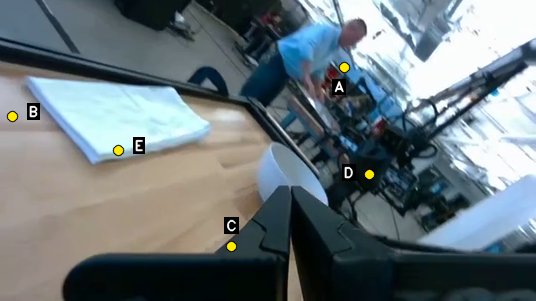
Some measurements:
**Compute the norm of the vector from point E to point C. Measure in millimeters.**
289 mm

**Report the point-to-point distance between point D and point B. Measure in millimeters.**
536 mm

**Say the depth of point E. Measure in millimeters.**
300 mm

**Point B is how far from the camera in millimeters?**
245 mm

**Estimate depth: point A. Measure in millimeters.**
3704 mm

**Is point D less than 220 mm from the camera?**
no

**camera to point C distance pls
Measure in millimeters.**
60 mm

